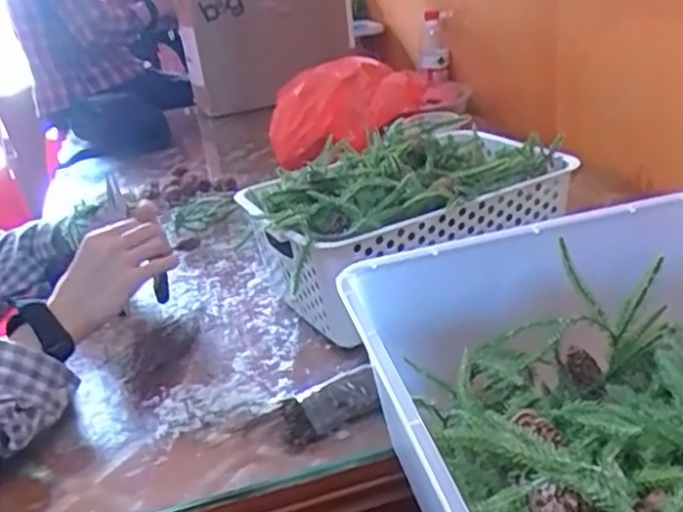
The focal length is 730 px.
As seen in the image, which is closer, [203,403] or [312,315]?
[203,403]

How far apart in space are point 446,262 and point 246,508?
23.3 centimetres

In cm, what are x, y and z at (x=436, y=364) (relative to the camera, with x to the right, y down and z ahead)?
(7.0, 8.0, 53.6)

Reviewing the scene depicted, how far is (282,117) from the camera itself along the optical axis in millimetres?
1260

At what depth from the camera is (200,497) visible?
20.68 inches

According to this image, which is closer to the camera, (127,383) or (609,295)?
(609,295)

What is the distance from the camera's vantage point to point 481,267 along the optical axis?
0.52 metres

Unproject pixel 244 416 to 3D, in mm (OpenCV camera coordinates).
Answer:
(-81, 134, 609)

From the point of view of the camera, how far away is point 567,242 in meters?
0.52

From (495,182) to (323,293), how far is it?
20.0 centimetres

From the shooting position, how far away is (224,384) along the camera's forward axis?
649 mm

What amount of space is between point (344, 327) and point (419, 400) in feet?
0.75

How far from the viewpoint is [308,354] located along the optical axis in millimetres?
691

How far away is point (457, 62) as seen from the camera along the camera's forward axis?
1701 mm

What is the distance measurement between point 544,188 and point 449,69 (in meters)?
1.05

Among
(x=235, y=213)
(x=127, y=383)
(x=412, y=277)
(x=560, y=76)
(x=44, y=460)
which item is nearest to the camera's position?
(x=412, y=277)

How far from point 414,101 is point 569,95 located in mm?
294

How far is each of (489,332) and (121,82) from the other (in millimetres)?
1908

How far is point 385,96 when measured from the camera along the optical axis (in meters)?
1.30

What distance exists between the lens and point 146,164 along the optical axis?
1.44m

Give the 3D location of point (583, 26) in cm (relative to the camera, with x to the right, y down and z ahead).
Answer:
(35.5, -33.6, 106.9)

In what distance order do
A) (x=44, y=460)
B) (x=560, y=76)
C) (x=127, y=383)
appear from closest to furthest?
(x=44, y=460) < (x=127, y=383) < (x=560, y=76)

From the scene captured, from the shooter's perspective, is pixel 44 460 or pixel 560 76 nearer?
pixel 44 460
